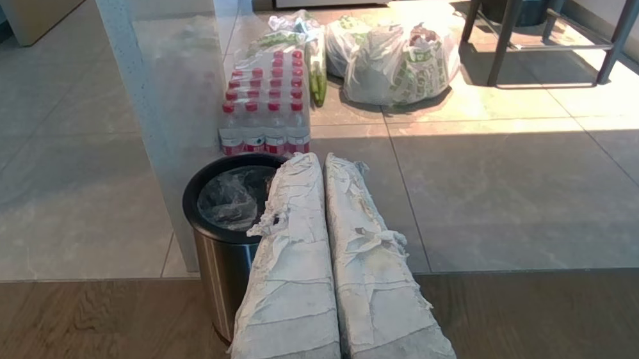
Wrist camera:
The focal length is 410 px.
Measured along its longest side, the trash bag at (403, 64) is about 37.8 cm.
The width of the trash bag at (403, 64) is 26.0 cm.
Of the trash bag at (403, 64) and the bin at (227, 247), the one in front from the camera's view is the bin.
